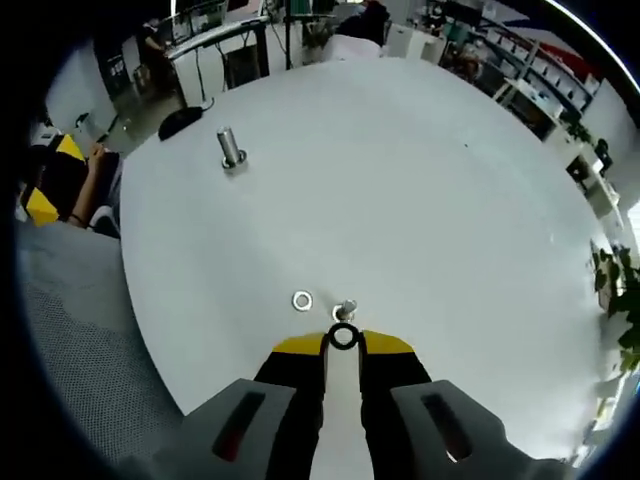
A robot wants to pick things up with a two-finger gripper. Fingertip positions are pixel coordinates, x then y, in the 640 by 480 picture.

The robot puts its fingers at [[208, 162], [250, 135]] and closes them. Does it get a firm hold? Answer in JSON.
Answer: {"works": true}

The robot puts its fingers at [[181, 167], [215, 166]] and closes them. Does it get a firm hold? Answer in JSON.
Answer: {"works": false, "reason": "misses"}

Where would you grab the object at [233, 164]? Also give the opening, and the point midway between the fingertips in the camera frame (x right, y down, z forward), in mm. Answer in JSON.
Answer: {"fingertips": [[215, 154], [243, 141]], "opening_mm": 40, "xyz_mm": [-134, -117, 226]}

